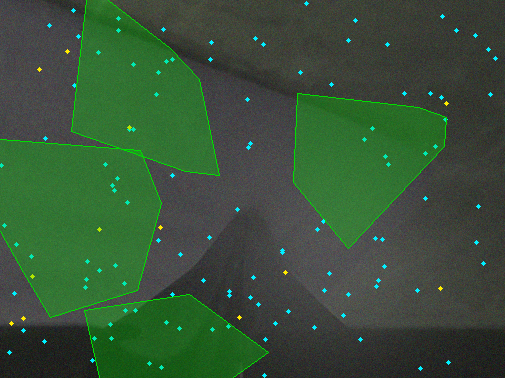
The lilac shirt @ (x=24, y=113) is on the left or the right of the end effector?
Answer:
Hmm, left.
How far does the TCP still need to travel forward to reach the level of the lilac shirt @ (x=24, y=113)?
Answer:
0.8 centimetres more.
